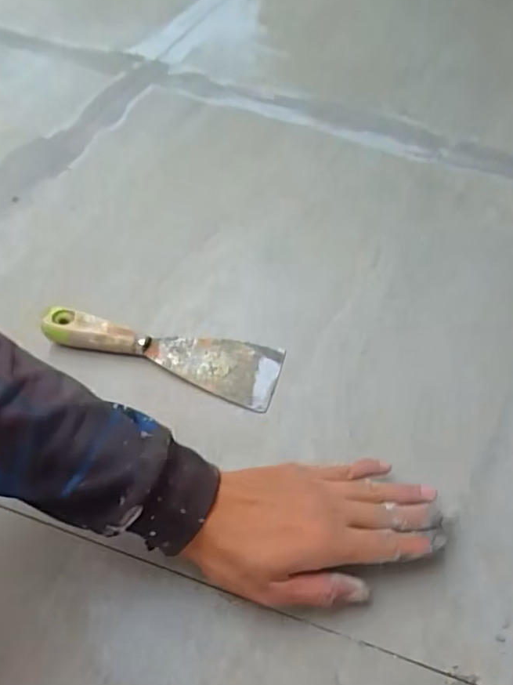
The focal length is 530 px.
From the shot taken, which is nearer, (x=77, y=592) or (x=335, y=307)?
(x=77, y=592)

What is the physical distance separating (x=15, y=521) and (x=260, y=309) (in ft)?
0.927

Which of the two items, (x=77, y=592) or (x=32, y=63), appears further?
(x=32, y=63)

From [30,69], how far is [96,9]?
0.221m

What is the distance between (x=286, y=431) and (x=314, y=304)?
157 mm

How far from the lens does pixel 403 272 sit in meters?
0.555

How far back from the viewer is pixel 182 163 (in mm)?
684

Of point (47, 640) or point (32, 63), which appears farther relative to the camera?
point (32, 63)

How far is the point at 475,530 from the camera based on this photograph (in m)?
0.358

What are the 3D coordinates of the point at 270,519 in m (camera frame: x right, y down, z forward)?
(0.010, 0.110, 0.312)

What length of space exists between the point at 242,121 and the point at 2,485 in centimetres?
58.4

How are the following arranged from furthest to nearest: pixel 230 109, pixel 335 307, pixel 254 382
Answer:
pixel 230 109 > pixel 335 307 > pixel 254 382

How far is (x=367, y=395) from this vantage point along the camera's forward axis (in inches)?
17.84

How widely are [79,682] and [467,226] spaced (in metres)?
0.563

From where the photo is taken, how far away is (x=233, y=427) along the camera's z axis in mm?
433

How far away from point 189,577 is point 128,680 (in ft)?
0.238

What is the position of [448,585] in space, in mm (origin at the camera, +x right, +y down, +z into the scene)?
(136, 172, 334)

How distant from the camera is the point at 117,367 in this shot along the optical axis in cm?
47.6

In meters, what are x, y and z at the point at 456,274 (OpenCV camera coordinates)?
(0.205, -0.064, 0.534)

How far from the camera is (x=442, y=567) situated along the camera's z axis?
1.121 ft

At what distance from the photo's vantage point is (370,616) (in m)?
0.325

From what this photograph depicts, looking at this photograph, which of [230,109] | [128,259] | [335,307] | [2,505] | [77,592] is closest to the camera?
[77,592]

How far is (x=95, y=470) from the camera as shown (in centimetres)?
29.5
